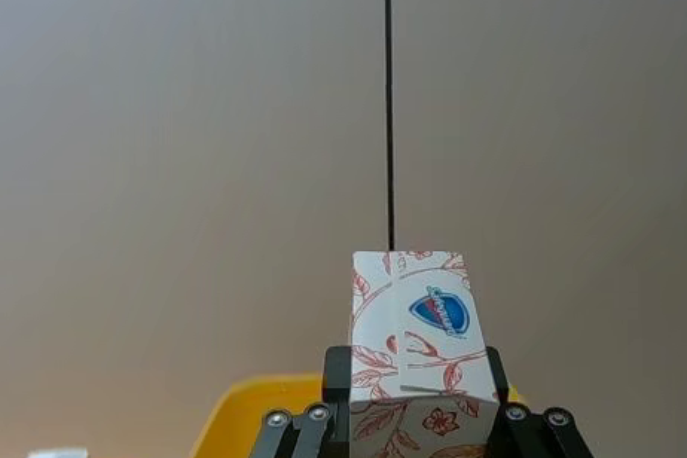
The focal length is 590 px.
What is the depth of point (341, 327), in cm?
44.8
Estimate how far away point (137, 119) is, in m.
0.399
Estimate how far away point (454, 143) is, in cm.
41.3
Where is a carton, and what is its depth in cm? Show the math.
Location: (423, 400)
Edges: (351, 371), (491, 374)
Span in pixels = √((491 - 351)² + (374 - 371)²) = 140 px
True span ≈ 3.4 cm
Depth = focal length × true span / span in pixels = 590 × 3.4 / 140 = 14.3 cm
